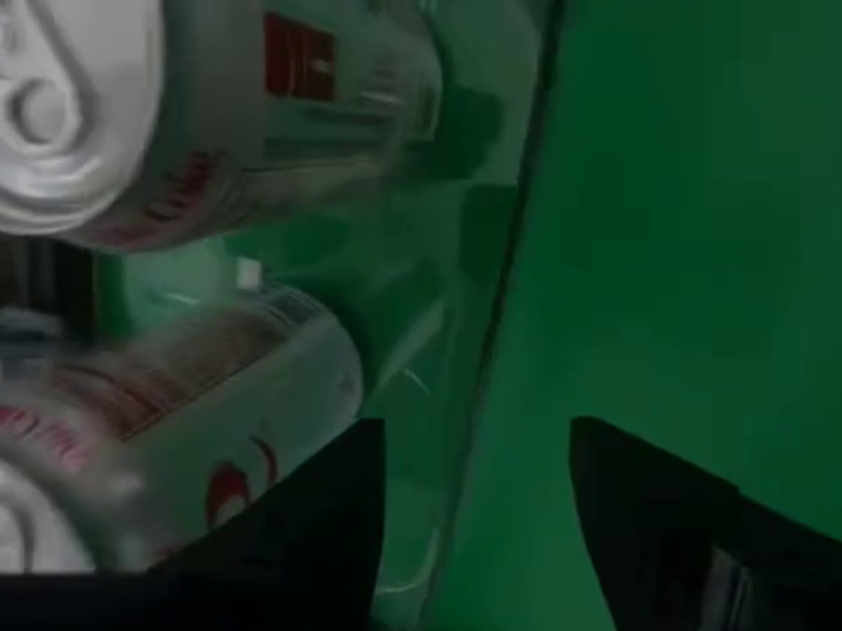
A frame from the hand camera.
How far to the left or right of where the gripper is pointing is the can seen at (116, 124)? 0.054 meters to the left
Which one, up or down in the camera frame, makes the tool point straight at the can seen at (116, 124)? Up
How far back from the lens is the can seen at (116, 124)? Approximately 0.088 meters
